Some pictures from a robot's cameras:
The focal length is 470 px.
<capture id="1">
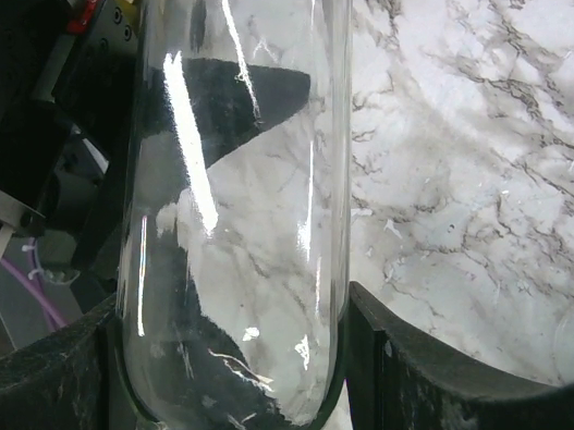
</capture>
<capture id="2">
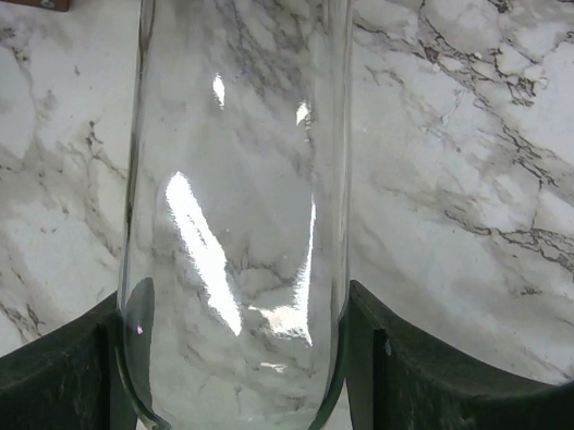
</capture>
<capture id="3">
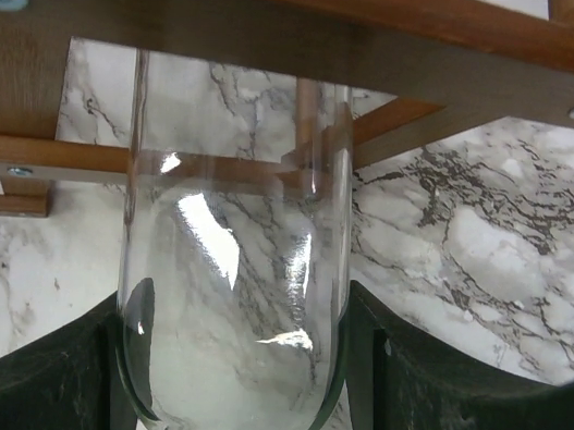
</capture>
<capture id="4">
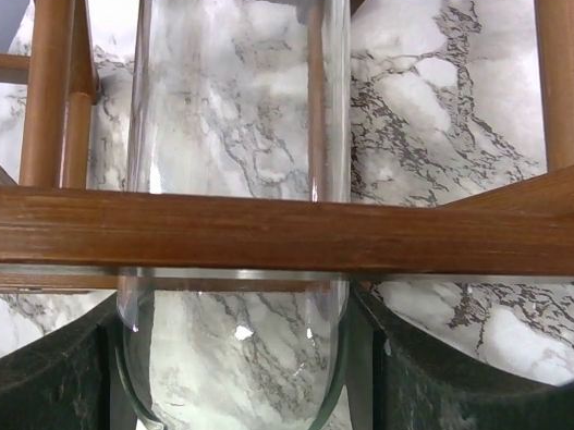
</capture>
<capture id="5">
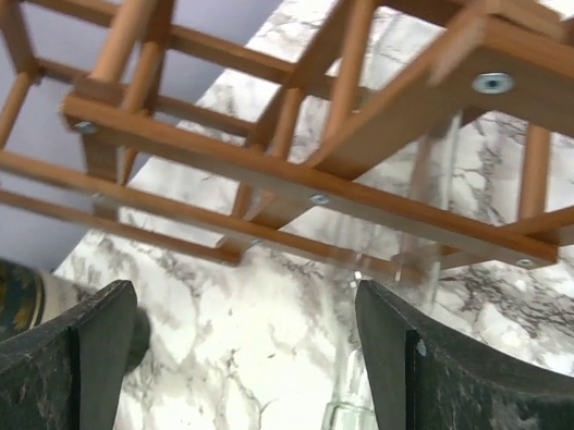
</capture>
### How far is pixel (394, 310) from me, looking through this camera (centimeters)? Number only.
11.3

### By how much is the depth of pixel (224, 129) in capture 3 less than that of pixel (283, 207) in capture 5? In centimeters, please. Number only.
15.1

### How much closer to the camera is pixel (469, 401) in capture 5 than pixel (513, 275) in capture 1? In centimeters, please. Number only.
26.2

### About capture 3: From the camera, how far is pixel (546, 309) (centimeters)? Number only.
16.7

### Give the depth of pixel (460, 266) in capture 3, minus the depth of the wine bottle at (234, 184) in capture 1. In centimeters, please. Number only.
7.0

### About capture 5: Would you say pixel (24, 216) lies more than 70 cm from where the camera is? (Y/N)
N

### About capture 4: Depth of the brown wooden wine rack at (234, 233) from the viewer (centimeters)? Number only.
5.5

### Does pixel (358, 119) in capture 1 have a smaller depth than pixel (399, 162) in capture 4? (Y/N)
N

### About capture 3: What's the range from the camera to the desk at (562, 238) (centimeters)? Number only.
16.9

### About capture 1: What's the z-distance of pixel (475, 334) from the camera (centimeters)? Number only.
33.7

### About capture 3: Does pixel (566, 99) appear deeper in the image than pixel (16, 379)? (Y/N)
Y

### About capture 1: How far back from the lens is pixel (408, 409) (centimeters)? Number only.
8.3

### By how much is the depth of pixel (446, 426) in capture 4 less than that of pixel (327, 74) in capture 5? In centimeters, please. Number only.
28.4

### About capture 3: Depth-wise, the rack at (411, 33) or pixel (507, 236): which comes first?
rack at (411, 33)

